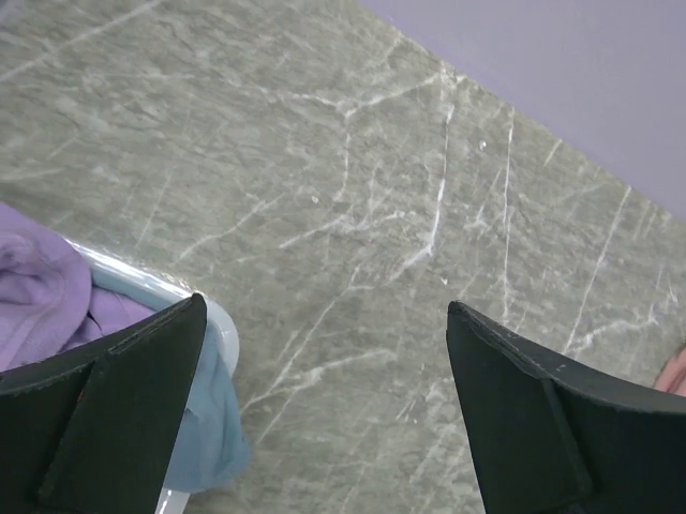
The distance between the camera and the teal-blue t-shirt at column 209, row 418 comes out to 9.8 inches.
Looking through the camera, pixel column 242, row 418 is about 14.9 inches away.
As the crow flies, the teal-blue t-shirt at column 209, row 418 to pixel column 611, row 212 is 24.9 inches.
The scene depth at pixel column 626, row 373 is 22.3 inches.
Of pixel column 611, row 212 and pixel column 105, row 117, the lower depth value goes to pixel column 105, row 117.
